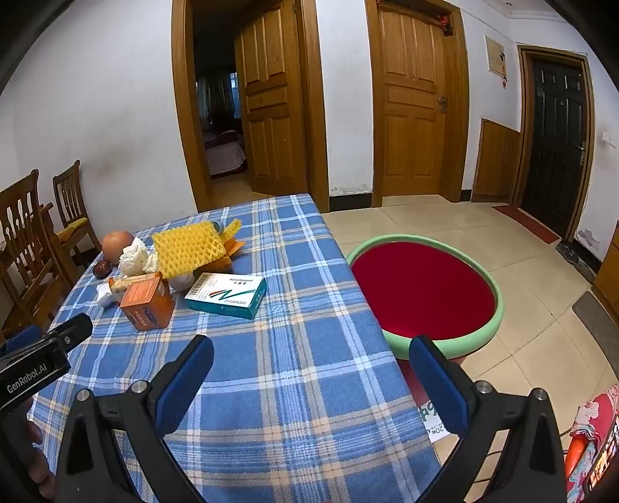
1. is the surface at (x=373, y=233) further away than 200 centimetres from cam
Nope
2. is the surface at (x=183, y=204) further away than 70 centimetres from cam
Yep
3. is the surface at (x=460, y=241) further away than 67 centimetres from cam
Yep
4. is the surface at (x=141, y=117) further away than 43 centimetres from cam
Yep
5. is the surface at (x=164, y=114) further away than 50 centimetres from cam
Yep
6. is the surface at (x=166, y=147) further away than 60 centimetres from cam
Yep
